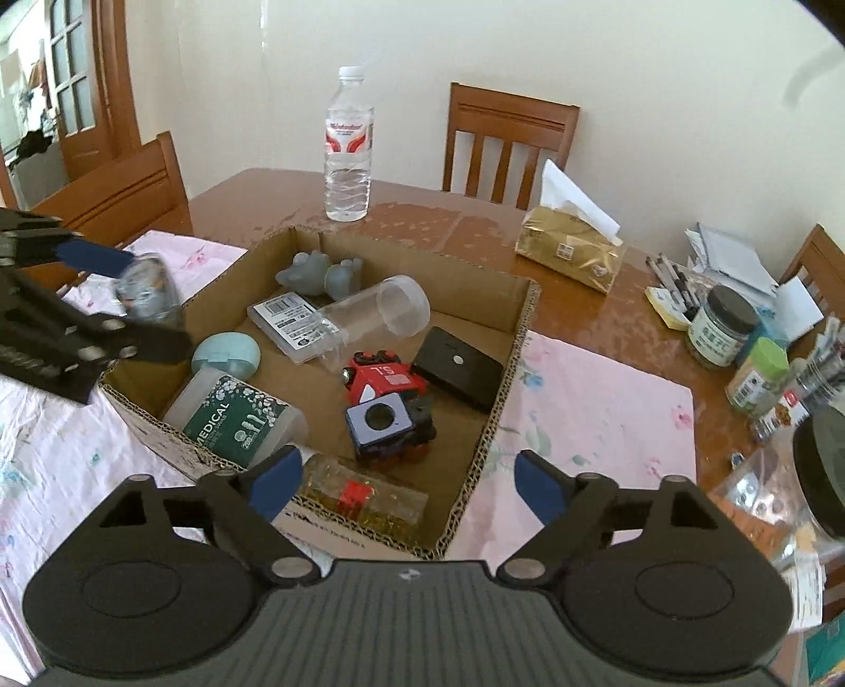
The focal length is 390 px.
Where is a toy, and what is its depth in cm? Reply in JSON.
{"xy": [312, 275], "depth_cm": 34.1}
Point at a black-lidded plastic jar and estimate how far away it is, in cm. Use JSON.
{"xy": [726, 321], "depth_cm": 32.0}
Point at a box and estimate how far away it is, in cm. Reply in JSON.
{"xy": [485, 306], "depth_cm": 35.1}
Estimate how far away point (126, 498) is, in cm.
6.9
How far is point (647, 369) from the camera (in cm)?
35.5
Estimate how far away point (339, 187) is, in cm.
48.8
